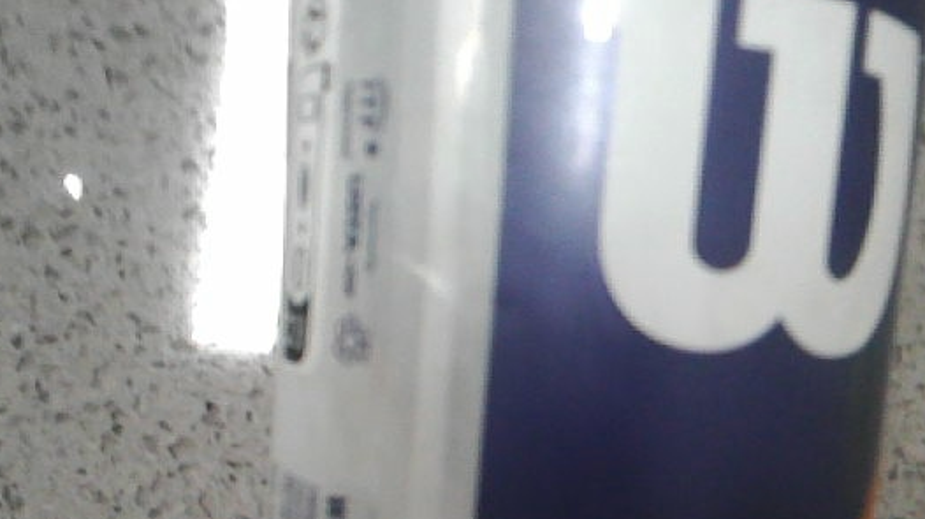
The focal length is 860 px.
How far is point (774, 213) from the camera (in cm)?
7.1
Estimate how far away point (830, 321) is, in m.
0.075
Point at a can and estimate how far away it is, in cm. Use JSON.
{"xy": [598, 187], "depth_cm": 6.7}
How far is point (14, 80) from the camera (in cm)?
13.8
